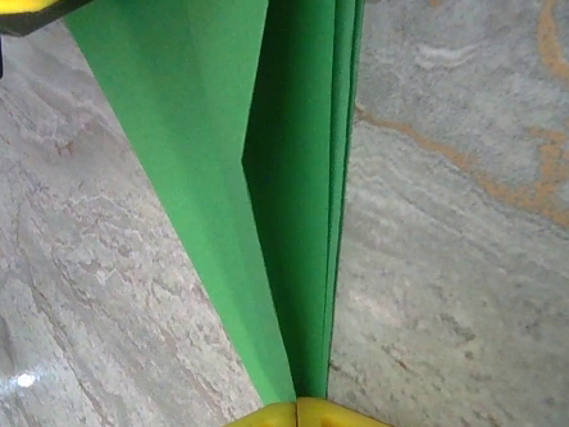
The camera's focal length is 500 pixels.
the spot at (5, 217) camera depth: 0.189 m.
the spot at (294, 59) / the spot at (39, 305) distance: 0.141 m.
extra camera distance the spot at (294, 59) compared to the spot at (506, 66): 0.022 m.
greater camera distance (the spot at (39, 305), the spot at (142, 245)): The spot at (39, 305).
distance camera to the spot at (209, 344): 0.112 m.
